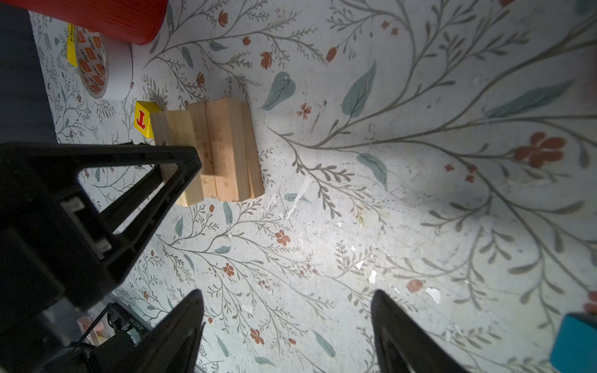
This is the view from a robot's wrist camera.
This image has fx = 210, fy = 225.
Turning the photo 90 degrees so its right edge becomes the bottom, would the yellow cube seen at <144, 106> be below or above the gripper?
Answer: Above
Suppose a check flags an error unless the tape roll sits left of the gripper from the camera's view. Would the check pass?
Answer: Yes
